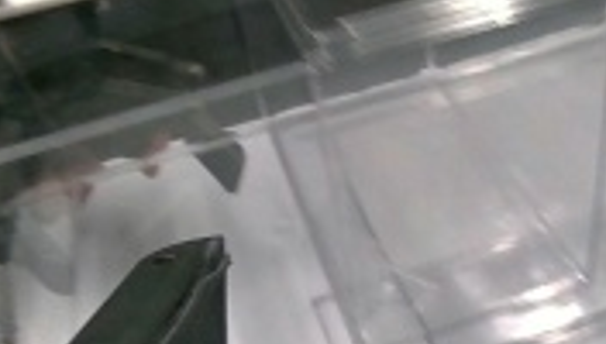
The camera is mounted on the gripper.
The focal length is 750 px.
The real-world distance between the spot at pixel (473, 173) and the spot at pixel (173, 60) is approximately 20.8 cm.
Of the spot at pixel (173, 60) and the spot at pixel (297, 5), the more remote from the camera is the spot at pixel (173, 60).
Of the spot at pixel (1, 49) and the spot at pixel (559, 208), the one farther from the camera is the spot at pixel (1, 49).
Going straight from the spot at pixel (445, 252) to the spot at pixel (297, 5) covers 7.4 cm.
The distance from the camera to the spot at pixel (473, 173) is 17.9 cm.
The image puts the spot at pixel (390, 304) at a depth of 19.4 cm.
